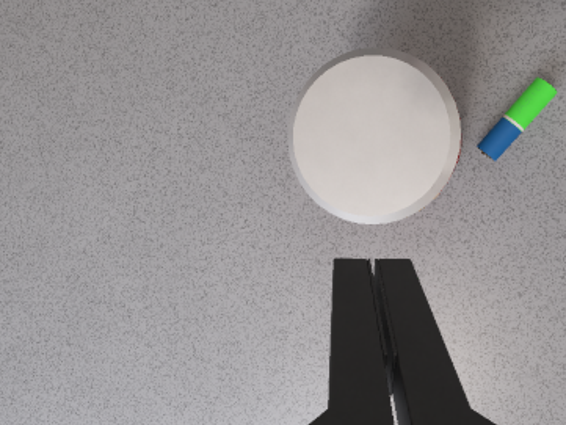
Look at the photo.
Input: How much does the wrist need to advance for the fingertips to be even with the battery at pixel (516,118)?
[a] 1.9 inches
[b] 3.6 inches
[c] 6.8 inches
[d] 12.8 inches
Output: [c]
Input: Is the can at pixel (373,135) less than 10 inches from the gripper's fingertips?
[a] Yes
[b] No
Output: [a]
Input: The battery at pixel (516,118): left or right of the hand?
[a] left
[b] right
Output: [b]
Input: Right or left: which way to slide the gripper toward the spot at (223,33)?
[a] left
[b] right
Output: [a]
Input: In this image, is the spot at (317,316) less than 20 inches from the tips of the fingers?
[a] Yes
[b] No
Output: [a]
